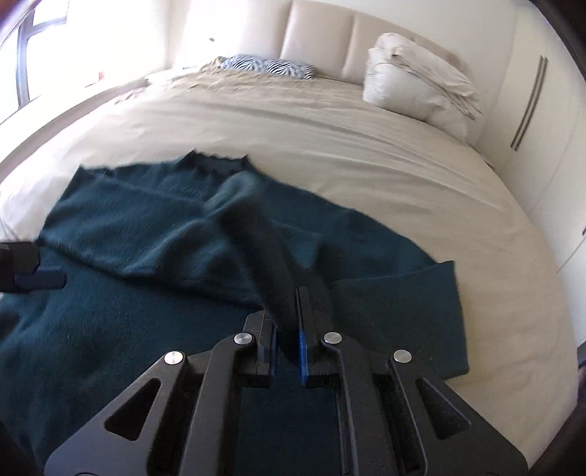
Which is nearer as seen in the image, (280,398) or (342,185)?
(280,398)

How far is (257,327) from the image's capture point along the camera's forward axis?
0.285ft

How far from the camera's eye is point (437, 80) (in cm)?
69.5

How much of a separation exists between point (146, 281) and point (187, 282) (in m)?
0.039

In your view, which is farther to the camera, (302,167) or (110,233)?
(302,167)

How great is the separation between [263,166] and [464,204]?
432 mm

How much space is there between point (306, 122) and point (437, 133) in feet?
2.393

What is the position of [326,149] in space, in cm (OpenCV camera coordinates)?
(7.3, -16.8, 41.7)

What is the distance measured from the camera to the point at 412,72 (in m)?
0.732

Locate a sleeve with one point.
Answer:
(256, 234)

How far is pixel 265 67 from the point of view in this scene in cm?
110.8

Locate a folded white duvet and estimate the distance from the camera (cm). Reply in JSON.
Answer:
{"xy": [421, 84], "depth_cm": 74.6}

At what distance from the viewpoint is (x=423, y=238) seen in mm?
284

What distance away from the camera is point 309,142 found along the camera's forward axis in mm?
428

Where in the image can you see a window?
(21, 58)

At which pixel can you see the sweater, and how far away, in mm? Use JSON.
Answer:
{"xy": [138, 234], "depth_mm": 183}

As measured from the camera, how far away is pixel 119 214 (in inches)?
7.95

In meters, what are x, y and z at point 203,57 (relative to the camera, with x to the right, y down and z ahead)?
(-0.730, -1.525, 1.390)

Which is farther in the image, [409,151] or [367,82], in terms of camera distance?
[367,82]

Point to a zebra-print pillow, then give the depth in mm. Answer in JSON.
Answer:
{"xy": [267, 66], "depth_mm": 1111}

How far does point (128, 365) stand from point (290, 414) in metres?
0.120

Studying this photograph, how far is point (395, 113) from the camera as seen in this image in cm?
86.5
